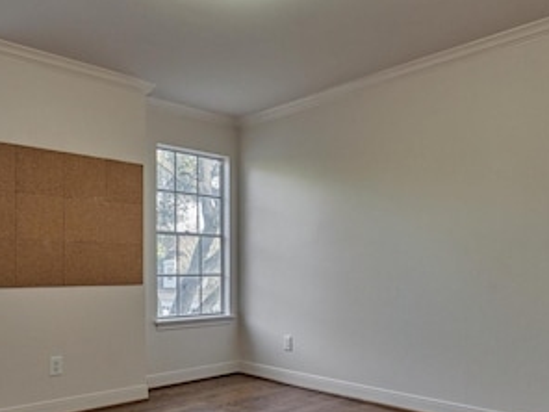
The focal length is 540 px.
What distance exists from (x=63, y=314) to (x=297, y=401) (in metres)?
1.86

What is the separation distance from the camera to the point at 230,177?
5.35 metres

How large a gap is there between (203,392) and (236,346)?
2.86 feet

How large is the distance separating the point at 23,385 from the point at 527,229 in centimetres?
344

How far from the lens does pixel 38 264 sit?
3719 mm

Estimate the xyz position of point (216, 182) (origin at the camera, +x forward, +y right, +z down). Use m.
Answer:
(5.34, -0.57, -0.20)

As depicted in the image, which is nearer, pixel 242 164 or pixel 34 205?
pixel 34 205

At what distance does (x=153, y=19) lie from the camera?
11.0 feet

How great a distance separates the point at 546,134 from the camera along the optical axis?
10.9 feet

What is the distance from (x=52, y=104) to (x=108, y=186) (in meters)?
0.68

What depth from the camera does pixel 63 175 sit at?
3.91m

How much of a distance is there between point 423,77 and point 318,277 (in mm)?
1758

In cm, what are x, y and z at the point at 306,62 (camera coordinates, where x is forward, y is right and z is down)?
(400, 23, -100)

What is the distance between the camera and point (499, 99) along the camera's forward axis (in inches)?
140

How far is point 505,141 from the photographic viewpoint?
11.5 feet

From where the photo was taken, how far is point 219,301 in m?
5.23

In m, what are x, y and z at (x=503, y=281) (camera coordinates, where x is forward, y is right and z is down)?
(3.40, 1.45, 0.49)

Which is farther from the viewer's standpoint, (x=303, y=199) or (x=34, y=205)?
(x=303, y=199)

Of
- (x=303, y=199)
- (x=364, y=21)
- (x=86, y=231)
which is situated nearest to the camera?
(x=364, y=21)

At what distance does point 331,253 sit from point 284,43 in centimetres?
169

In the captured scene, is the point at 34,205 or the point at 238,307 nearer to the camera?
the point at 34,205

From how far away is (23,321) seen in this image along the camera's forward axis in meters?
3.62

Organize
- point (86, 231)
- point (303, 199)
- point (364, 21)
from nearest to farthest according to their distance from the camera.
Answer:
point (364, 21)
point (86, 231)
point (303, 199)
